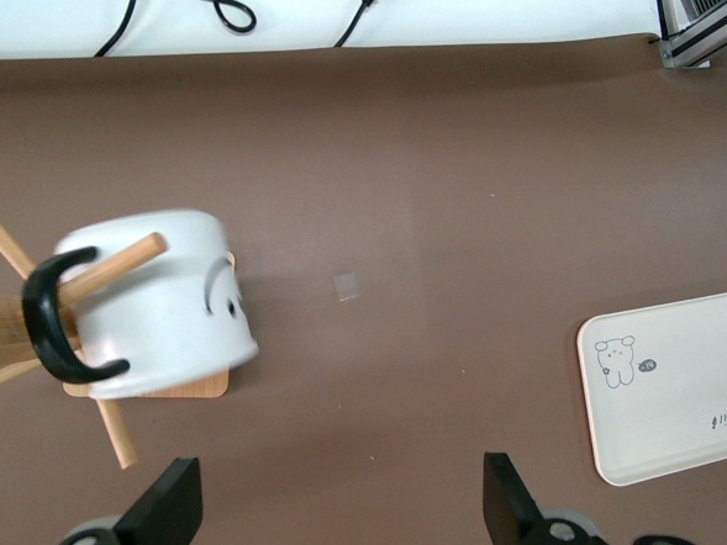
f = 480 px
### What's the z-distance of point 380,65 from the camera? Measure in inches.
Its depth is about 22.9 in.

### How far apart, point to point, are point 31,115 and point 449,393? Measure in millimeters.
About 548 mm apart.

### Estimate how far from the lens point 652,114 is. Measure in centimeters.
Point 652,114 sits about 64.5 cm away.

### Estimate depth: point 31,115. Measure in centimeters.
It's 50.8 cm away.

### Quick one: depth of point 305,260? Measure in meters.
Close to 0.546 m.

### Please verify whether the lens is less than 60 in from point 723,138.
Yes

